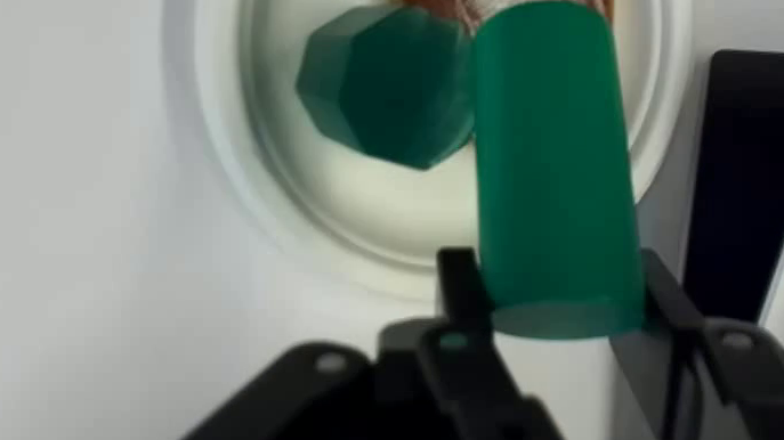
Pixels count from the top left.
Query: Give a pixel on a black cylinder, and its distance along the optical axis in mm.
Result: Not in view
Query: Along its longest axis, how long is the green cylinder?
Result: 66 mm
Query: How far away from the viewer does the plate at (373,203) sit?
Result: 248 mm
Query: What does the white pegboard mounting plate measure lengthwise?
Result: No white pegboard mounting plate in view
